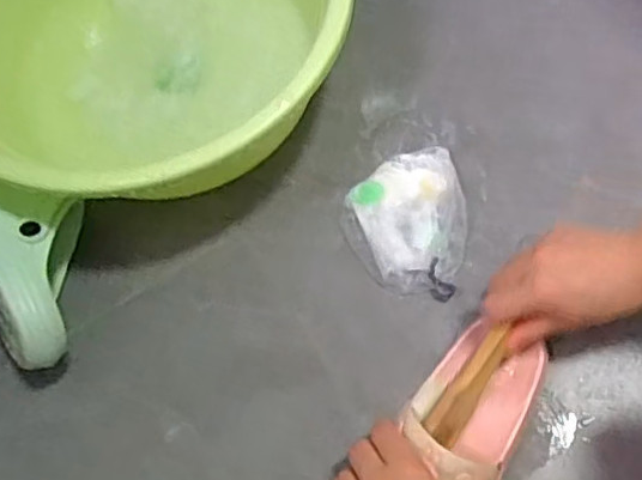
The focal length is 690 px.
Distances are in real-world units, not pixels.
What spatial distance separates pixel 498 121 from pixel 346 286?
222 mm

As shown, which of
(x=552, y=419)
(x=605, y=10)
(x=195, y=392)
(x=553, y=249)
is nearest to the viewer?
(x=553, y=249)

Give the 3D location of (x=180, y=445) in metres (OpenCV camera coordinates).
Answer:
(-0.113, 0.168, 0.590)

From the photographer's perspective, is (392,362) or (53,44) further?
(53,44)

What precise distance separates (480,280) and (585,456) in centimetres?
16.7

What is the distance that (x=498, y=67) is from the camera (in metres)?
0.686

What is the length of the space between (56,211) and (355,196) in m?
0.246

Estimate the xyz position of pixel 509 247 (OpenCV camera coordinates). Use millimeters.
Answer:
(171, 7, 610)

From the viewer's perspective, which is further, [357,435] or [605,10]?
[605,10]

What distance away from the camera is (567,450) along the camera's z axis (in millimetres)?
534

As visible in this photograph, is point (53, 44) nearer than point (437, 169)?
No

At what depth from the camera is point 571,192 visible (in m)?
0.624

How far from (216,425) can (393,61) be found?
39.0 cm

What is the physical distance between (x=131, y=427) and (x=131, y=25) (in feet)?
1.310

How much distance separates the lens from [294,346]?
60.4 centimetres

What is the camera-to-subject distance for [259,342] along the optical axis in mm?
608

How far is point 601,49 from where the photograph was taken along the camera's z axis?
2.210 feet

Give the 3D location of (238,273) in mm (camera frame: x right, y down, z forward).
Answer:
(-71, 29, 629)

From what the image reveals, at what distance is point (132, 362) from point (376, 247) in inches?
9.03

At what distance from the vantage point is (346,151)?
0.672 metres

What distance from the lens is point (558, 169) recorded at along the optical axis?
2.080 ft

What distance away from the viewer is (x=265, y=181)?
66.8 centimetres

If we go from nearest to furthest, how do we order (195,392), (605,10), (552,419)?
(552,419) → (195,392) → (605,10)
